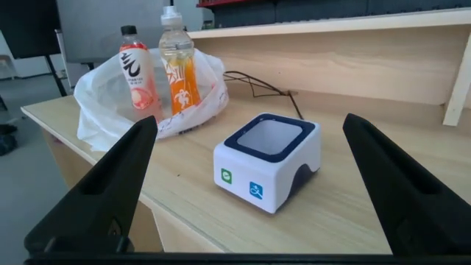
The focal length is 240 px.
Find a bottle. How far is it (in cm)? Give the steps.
Pixel: (175, 43)
Endpoints: (162, 62), (193, 56)
Apparent span = √((193 - 162)² + (62 - 56)²) = 32 px
Physical span ≈ 6.0 cm
Depth = focal length × physical span / apparent span = 240 × 6.0 / 32 = 45.0 cm
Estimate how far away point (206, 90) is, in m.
0.625
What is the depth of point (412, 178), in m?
0.084
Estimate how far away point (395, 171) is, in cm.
8.3
